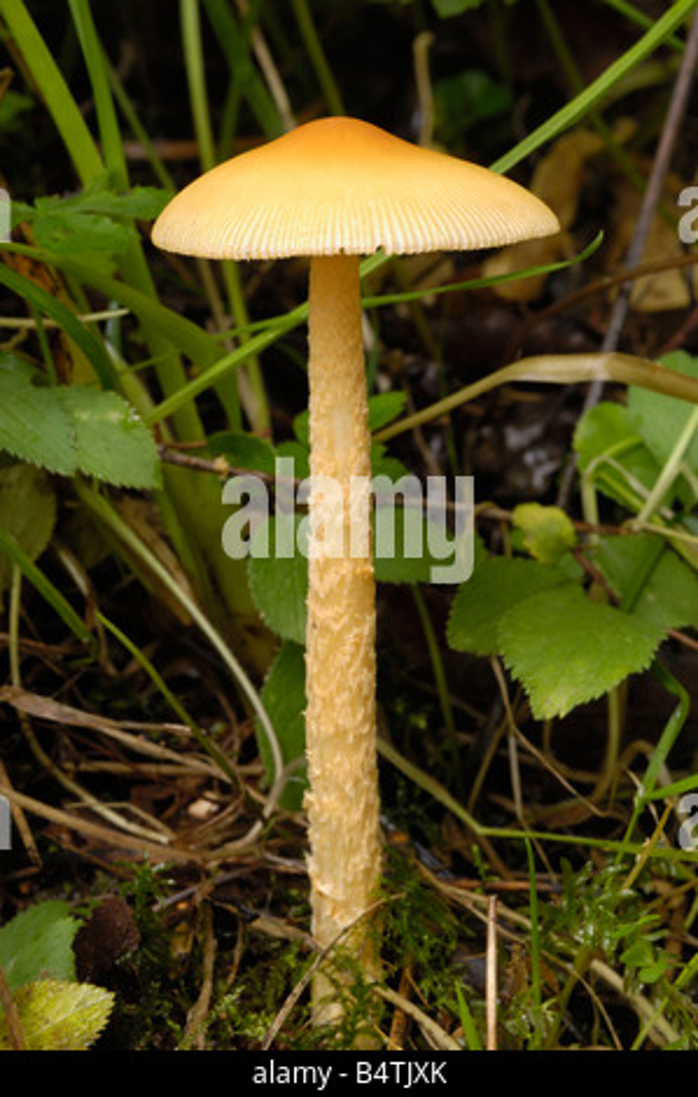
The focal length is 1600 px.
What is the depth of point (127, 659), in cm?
38.4
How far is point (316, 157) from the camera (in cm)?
25.7
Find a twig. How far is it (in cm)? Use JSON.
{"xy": [491, 974], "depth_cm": 28.1}
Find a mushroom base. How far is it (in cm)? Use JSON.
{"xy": [341, 636], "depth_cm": 29.5}
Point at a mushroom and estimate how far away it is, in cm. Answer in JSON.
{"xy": [334, 229], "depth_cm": 24.5}
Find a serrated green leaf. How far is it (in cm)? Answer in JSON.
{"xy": [573, 650], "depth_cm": 31.1}
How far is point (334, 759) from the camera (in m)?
0.30
